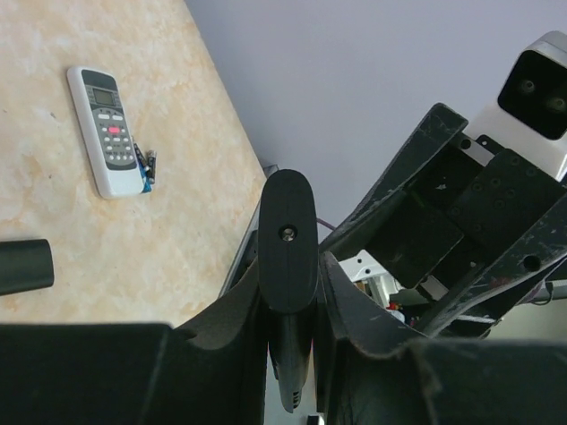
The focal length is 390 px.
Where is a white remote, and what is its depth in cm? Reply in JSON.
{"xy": [93, 87], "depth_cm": 38.5}
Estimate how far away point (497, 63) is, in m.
0.661
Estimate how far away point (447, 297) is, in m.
0.181
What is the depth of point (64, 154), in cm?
35.7
